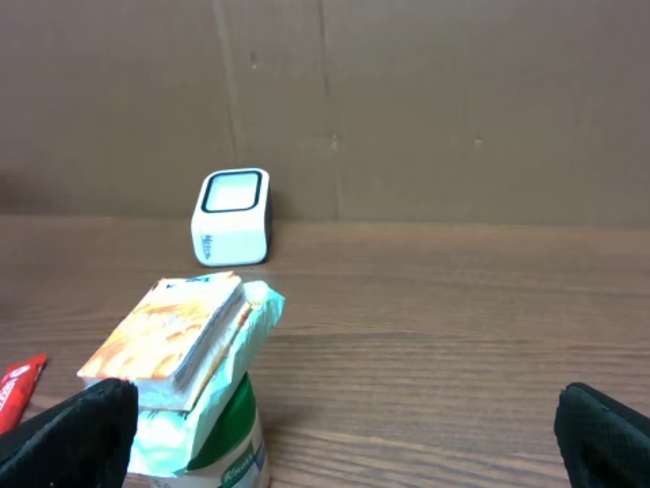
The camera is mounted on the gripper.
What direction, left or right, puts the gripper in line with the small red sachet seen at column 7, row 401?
left
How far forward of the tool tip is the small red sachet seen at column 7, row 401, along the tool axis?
18.6 cm
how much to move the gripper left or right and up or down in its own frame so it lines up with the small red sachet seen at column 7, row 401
left by 27.0 cm / down by 18.5 cm
